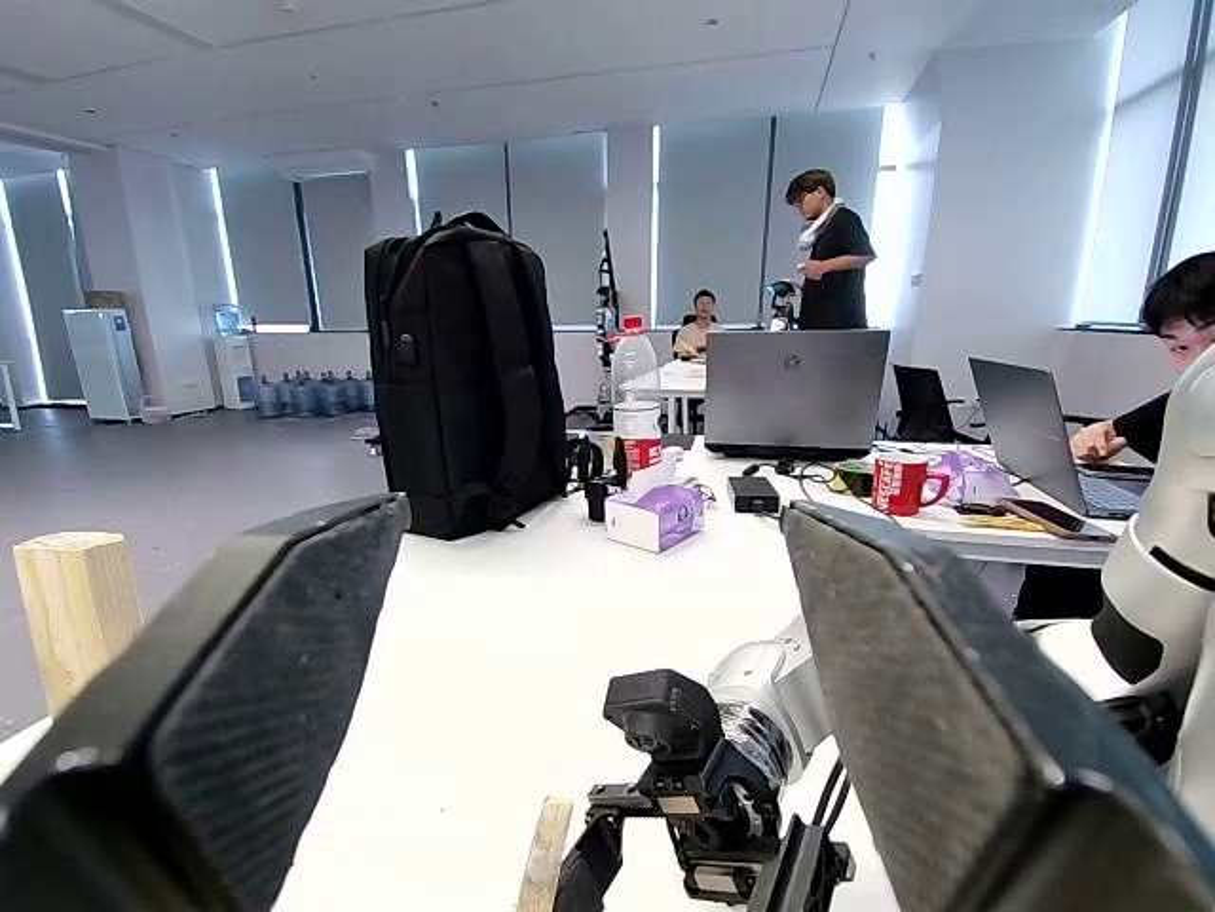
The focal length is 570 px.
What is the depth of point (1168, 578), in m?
0.28
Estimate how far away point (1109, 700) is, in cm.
29.8
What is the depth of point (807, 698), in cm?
29.6
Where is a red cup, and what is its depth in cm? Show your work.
Position in the image: (900, 474)
Opposite edges: (911, 455), (911, 515)
Size in pixels = 515 - 455 = 60 px
True size ≈ 9.3 cm
Distance = focal length * true size / size in pixels = 570 * 9.3 / 60 = 88.3 cm
